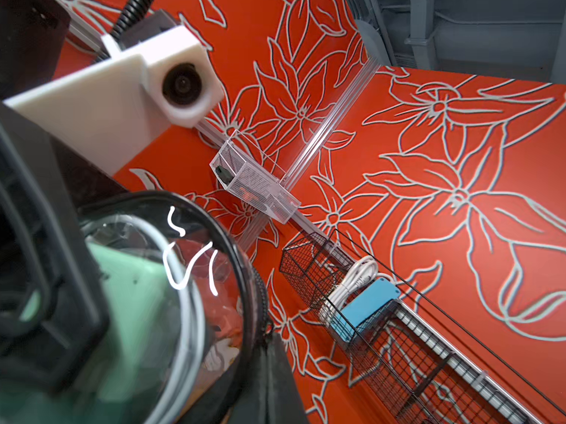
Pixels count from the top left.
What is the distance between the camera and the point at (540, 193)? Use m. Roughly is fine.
about 0.51 meters
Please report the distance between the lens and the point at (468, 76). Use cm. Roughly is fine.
about 66 centimeters
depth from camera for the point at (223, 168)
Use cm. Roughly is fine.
about 65 centimeters
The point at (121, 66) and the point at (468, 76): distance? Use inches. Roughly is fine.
about 32 inches
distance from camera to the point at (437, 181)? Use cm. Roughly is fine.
about 62 centimeters
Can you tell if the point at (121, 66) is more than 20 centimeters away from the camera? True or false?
false
